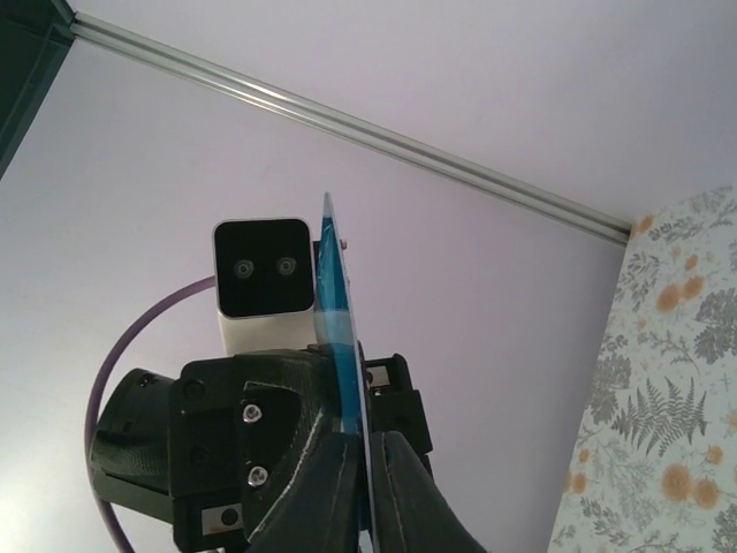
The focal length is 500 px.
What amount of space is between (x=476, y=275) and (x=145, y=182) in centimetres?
53.3

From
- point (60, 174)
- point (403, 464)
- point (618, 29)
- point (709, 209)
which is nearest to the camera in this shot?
point (403, 464)

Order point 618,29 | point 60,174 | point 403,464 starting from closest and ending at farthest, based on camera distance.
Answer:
point 403,464 → point 618,29 → point 60,174

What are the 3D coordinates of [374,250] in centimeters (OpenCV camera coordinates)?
(1.0, -4.1, 78.2)

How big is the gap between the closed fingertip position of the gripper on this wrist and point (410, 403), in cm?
12.2

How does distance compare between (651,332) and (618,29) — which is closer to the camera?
(618,29)

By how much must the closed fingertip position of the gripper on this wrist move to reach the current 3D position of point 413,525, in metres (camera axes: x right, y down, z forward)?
(0.005, -0.005, -0.037)

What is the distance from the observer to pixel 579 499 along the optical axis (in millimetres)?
690

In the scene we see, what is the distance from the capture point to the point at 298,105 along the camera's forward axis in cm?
78.4

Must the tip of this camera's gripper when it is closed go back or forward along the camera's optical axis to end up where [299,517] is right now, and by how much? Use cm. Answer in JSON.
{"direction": "back", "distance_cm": 3.4}

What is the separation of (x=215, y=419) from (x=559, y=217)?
29.84 inches

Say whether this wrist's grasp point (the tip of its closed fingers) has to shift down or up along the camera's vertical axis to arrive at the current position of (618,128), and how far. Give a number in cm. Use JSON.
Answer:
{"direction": "up", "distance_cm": 21.5}

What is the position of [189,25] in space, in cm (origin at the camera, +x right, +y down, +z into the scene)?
(-25.3, -35.3, 69.1)

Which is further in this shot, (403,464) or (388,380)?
(388,380)

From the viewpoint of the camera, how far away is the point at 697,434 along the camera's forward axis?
1.771 ft

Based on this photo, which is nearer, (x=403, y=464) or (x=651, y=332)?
(x=403, y=464)

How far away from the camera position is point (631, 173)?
684 millimetres

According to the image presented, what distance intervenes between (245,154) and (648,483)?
70.6 centimetres

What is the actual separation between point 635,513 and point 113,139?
0.875 meters

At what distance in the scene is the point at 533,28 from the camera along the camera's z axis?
49.3 cm

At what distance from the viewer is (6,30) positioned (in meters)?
2.684

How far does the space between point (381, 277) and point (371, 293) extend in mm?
30

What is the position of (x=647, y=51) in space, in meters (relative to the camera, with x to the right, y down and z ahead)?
(0.268, -0.216, 0.475)

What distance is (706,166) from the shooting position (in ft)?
2.020

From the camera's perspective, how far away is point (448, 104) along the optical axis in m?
0.670

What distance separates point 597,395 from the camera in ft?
2.412

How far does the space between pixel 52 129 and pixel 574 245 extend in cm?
84.5
